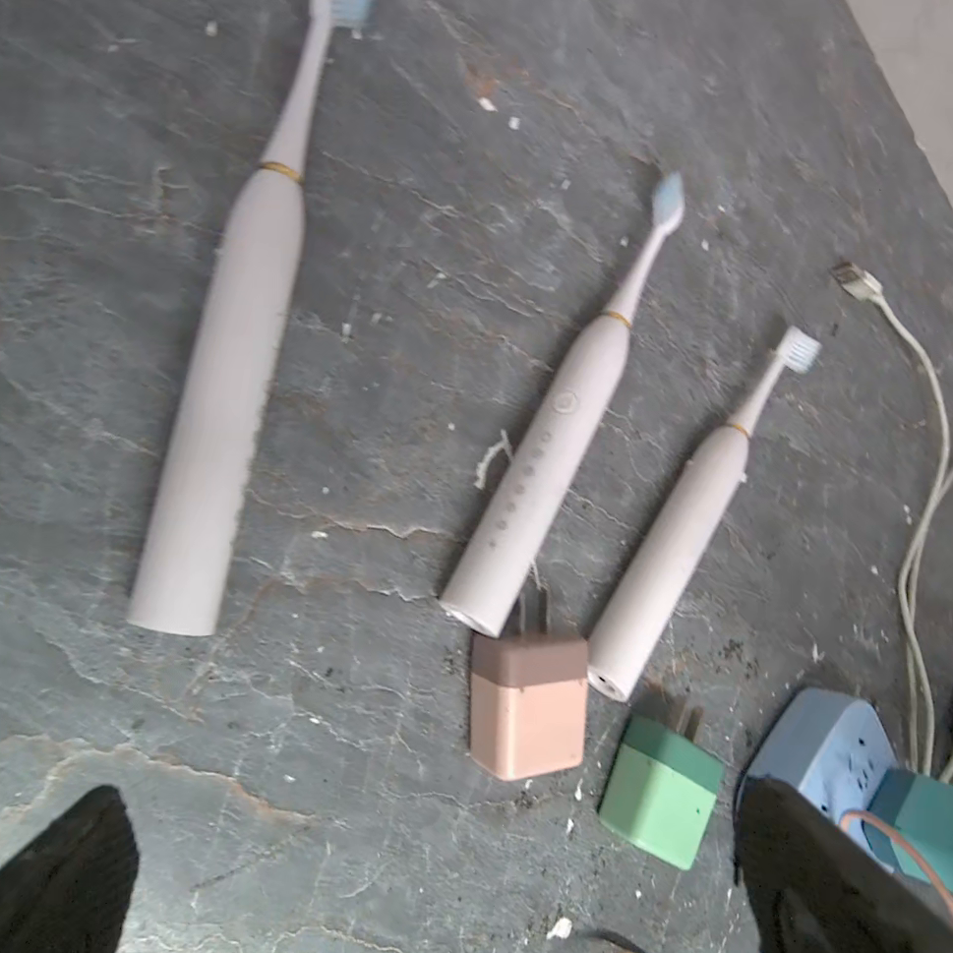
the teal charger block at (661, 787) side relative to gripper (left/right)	right
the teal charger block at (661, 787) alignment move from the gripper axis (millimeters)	right: 91 and down: 147
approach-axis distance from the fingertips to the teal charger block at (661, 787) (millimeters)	124
